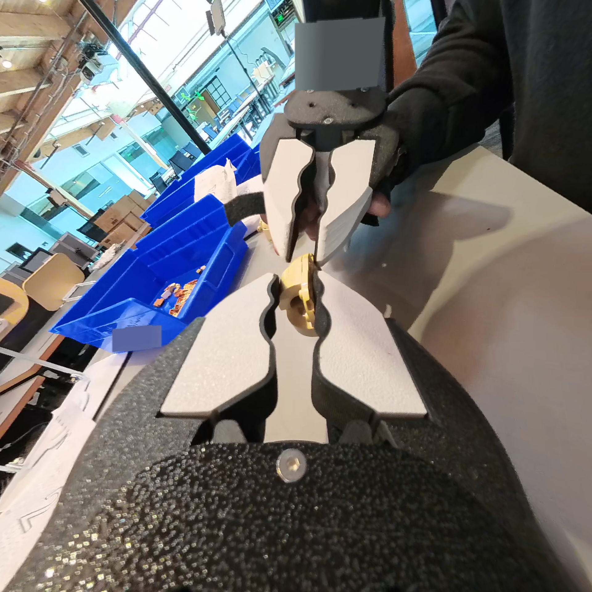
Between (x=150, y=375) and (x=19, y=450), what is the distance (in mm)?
1756

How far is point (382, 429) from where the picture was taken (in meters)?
0.06

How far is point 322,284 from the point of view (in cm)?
11.3

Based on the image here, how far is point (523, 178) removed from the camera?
0.20 m

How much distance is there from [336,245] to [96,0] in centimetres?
675.0

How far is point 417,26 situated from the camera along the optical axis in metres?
3.08

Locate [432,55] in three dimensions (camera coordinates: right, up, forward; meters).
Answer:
(0.155, 0.274, 0.283)

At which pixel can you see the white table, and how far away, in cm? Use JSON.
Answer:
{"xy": [480, 304], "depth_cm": 16.3}

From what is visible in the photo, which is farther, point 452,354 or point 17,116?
point 17,116

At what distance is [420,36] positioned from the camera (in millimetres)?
2923

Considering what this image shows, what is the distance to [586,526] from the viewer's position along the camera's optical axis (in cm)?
9.3

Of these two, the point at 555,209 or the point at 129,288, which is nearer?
the point at 555,209

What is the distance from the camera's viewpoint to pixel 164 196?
751 mm

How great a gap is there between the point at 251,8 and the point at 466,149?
664.2 centimetres

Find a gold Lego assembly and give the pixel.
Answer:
(298, 296)

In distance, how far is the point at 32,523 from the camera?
0.858 ft

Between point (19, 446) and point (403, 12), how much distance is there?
8.598 ft

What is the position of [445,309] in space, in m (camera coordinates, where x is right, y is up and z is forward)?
(0.105, -0.009, 0.174)

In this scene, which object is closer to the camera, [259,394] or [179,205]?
[259,394]
